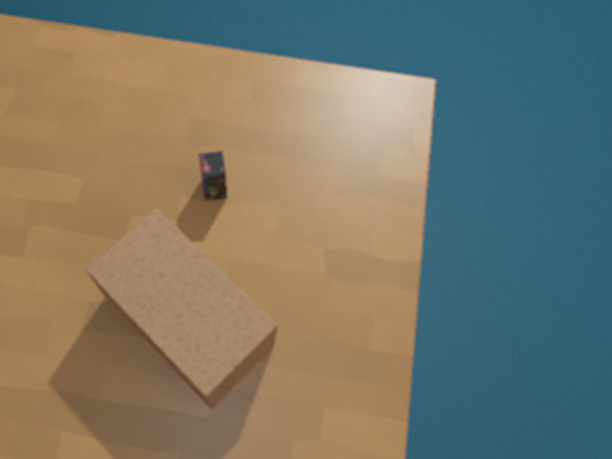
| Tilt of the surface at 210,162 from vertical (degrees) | 90 |
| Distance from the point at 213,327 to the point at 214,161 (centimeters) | 17.8 |
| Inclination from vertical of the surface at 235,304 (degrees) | 90 |
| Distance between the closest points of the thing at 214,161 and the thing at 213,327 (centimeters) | 5.9 |
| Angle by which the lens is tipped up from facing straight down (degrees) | 23 |
